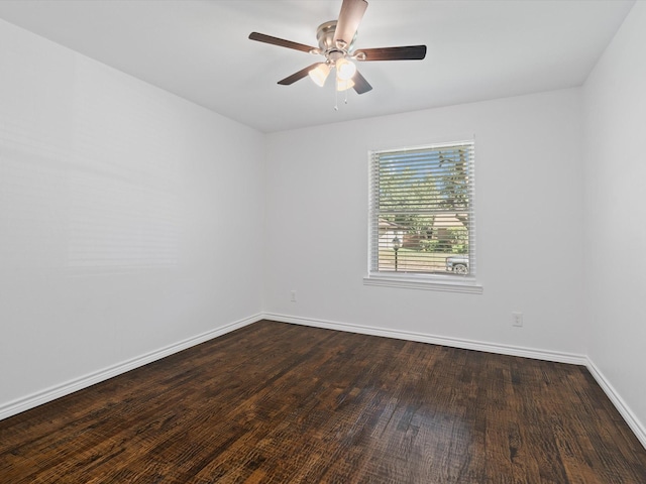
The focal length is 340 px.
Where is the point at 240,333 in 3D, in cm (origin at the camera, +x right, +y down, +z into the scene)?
(-95, 105, 392)

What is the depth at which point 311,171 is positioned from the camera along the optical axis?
4.24m

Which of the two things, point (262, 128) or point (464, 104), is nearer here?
point (464, 104)

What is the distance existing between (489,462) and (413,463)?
39 centimetres

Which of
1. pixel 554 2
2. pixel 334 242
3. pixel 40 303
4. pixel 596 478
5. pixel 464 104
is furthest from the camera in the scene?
pixel 334 242

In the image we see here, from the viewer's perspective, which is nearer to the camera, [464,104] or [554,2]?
[554,2]

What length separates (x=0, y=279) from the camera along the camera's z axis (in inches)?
83.2

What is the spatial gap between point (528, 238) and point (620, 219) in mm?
966

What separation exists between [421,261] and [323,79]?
2.20m

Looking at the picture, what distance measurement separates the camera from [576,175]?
3023 mm

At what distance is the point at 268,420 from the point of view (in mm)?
2088

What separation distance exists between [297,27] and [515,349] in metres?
3.28

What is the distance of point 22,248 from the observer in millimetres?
2217

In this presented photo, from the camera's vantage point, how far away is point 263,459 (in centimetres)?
174

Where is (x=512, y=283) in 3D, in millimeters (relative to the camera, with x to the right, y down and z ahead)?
(1812, 401, 3250)

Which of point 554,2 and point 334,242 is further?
point 334,242

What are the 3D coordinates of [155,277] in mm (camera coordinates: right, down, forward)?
(-1528, 328, 3105)

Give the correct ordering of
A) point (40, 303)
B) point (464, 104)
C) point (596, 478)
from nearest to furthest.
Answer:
point (596, 478) < point (40, 303) < point (464, 104)

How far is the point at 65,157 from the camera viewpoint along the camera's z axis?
2.44 m

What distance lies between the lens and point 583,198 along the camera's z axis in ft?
9.77

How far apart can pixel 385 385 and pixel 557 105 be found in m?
2.90

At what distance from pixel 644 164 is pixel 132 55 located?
343 cm

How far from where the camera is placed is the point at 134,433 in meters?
1.95
